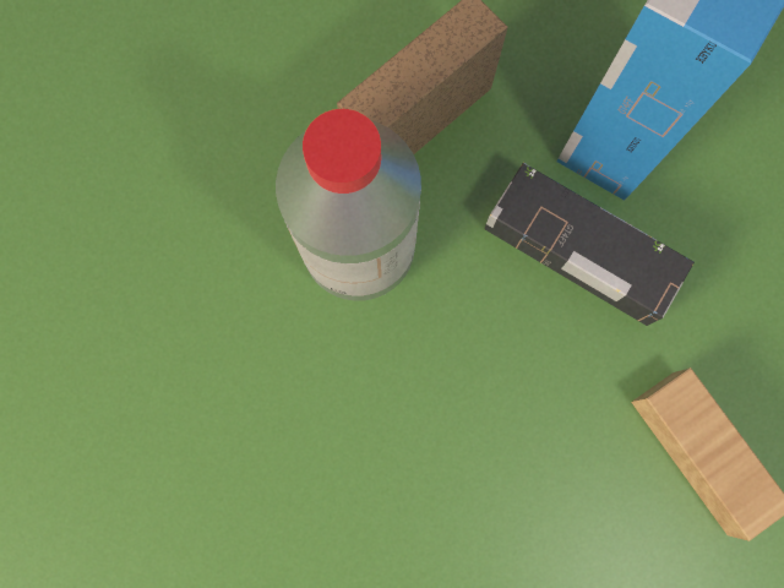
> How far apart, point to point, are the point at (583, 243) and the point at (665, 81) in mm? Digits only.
109
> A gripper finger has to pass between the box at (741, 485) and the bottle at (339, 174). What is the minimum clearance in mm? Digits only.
142
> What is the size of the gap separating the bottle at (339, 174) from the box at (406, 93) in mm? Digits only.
4
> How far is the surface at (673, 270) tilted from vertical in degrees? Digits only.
90
